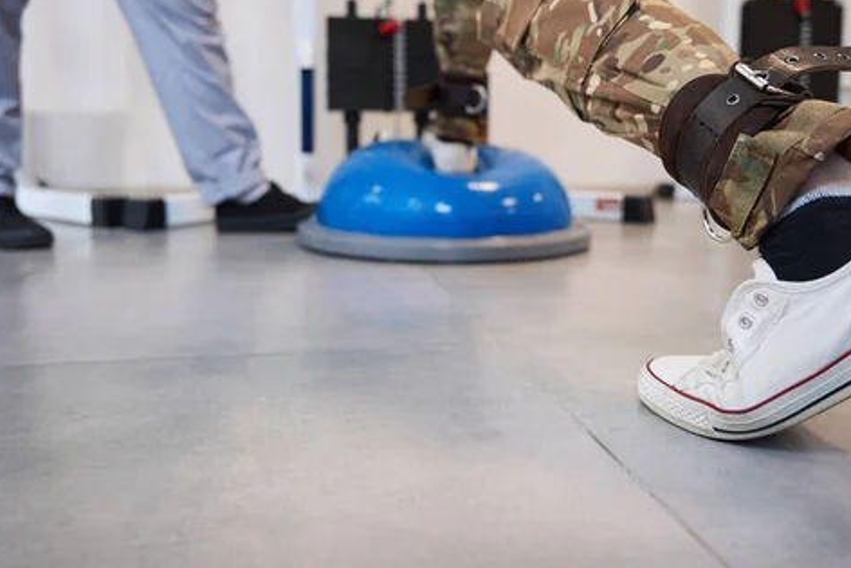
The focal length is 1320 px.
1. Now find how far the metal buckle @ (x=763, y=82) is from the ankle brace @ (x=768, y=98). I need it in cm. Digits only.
1.3
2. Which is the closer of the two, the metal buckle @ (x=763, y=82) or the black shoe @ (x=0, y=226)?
metal buckle
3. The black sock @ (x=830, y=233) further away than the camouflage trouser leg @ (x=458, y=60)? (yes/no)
no
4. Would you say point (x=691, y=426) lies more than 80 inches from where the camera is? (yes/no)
no
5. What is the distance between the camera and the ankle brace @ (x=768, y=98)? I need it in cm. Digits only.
102.0
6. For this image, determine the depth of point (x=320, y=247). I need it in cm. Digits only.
205.4
